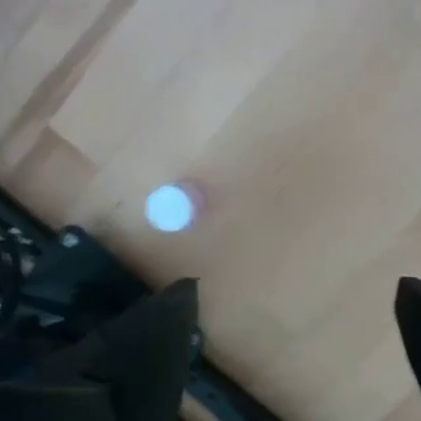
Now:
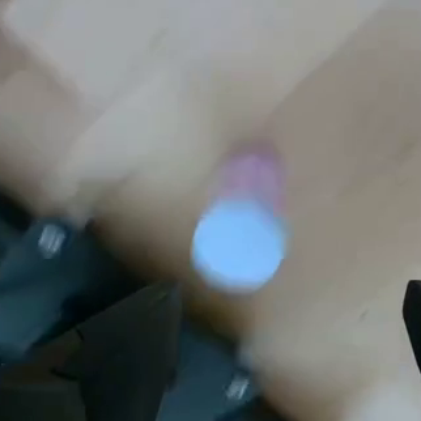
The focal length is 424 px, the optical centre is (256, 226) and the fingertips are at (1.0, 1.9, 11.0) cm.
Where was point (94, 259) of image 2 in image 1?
[96, 251]
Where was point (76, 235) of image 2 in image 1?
[85, 238]
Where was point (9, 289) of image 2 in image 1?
[42, 276]
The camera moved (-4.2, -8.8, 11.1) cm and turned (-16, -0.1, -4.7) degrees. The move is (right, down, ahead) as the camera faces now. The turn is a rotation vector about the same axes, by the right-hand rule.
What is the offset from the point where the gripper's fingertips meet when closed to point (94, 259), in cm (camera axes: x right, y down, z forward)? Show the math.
Match in image 1: (96, 251)
Lens distortion: small
Without the rotation = (96, 251) rotated by (16, 0.1, 4.7) degrees = (96, 117)
Shift in y = 117 - 259 = -142 px
Pixels from centre = 117 - 226 = -109 px
Depth = (focal length × move down - pixels from centre × move ahead) / shift = (424 × (-8.8) - (-109) × 11.1) / (-142) = (-3731.2 - (-1209.9)) / (-142) = -2521.3 / (-142) = 17.8 cm
Right of the camera = (x - centre x) × depth / focal length = (94 - 256) × 17.8 / 424 = -6.8 cm
Down from the camera = (y - centre y) × depth / focal length = (259 - 226) × 17.8 / 424 = 1.4 cm
Offset = (right, down, depth) - fingertips = (-6.8, 1.4, 17.8) - (1.0, 1.9, 11.0) = (-7.8, -0.5, 6.8) cm
Between the fingers? no
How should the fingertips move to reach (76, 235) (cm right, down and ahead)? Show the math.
Match in image 1: (85, 238)
Lens distortion: small
Without the rotation = (85, 238) rotated by (16, 0.1, 4.7) degrees = (84, 103)
Shift in y = 103 - 235 = -132 px
Pixels from centre = 103 - 226 = -123 px
Depth = (focal length × move down - pixels from centre × move ahead) / shift = (424 × (-8.8) - (-123) × 11.1) / (-132) = (-3731.2 - (-1365.3)) / (-132) = -2365.9 / (-132) = 17.9 cm
Right of the camera = (x - centre x) × depth / focal length = (76 - 256) × 17.9 / 424 = -7.6 cm
Down from the camera = (y - centre y) × depth / focal length = (235 - 226) × 17.9 / 424 = 0.4 cm
Offset = (right, down, depth) - fingertips = (-7.6, 0.4, 17.9) - (1.0, 1.9, 11.0) = (-8.6, -1.5, 6.9) cm
Between the fingers? no
